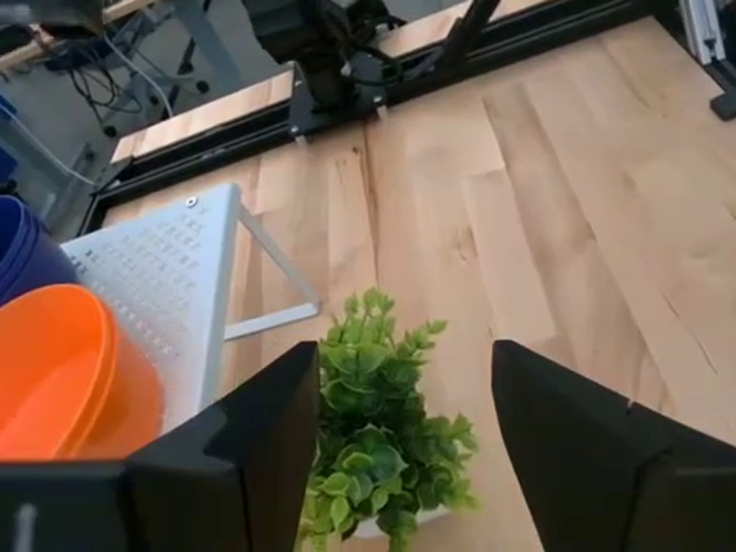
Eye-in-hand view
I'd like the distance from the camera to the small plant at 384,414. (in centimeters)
approximately 22.6 cm
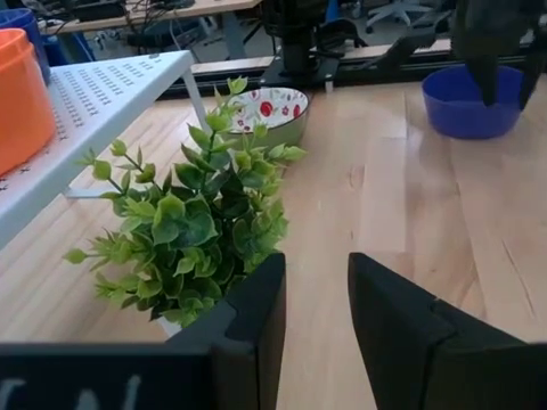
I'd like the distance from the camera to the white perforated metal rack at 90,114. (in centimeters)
approximately 24.6 cm
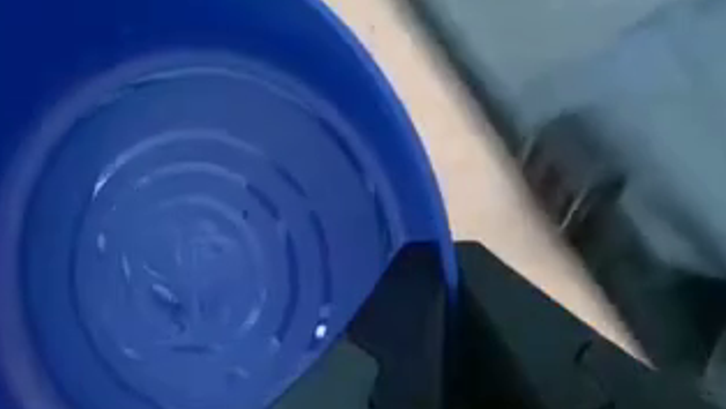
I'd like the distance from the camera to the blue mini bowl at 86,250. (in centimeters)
approximately 14.6 cm
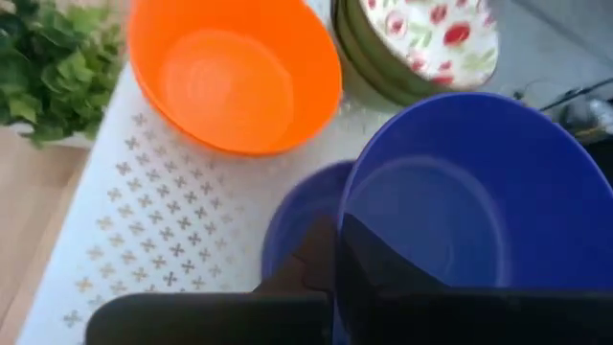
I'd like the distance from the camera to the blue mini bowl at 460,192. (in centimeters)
approximately 15.3 cm
